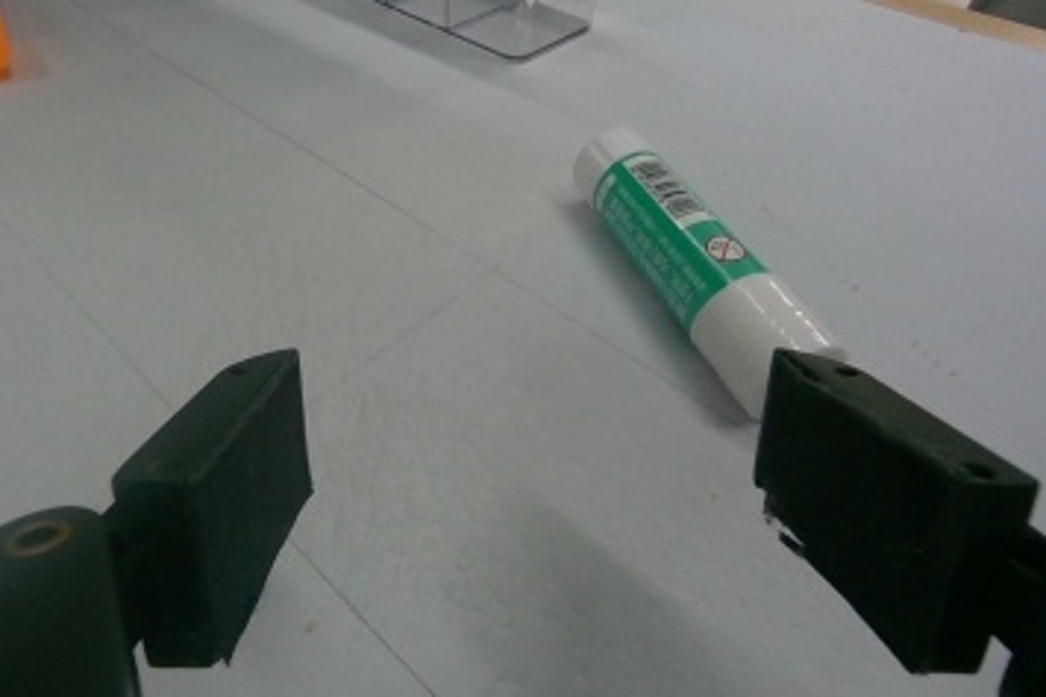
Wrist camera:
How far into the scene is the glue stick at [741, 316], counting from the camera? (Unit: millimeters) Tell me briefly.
The z-distance from the camera to the glue stick at [741, 316] is 150 mm.
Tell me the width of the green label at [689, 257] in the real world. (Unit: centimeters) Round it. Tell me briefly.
From the image, the width of the green label at [689, 257] is estimated at 2 cm.
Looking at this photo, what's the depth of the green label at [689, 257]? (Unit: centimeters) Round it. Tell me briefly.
From where the picture was taken, the green label at [689, 257] is about 16 cm away.
